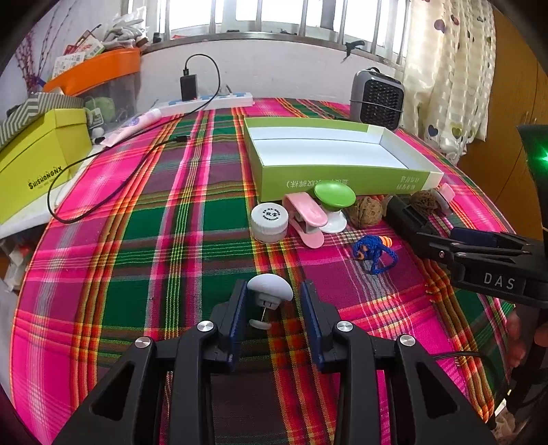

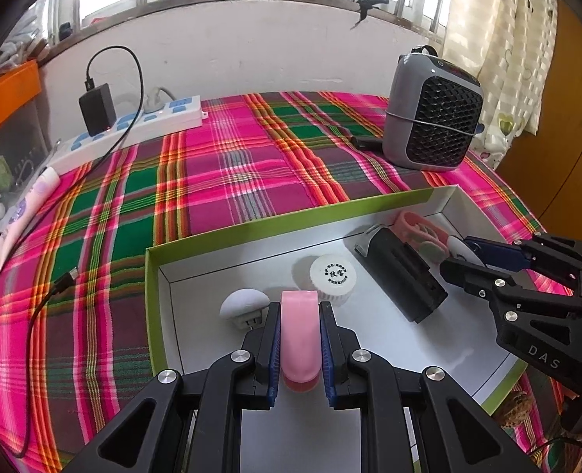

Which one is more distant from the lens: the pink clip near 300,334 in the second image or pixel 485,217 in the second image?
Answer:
Pixel 485,217 in the second image
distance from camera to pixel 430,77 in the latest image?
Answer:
~15.5 cm
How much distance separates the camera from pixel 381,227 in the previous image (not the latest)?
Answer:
~17.4 cm
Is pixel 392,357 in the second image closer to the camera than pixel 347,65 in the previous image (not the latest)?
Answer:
Yep
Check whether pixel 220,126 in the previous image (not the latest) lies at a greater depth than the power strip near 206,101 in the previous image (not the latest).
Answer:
Nope
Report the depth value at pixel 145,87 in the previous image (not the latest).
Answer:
~44.3 cm
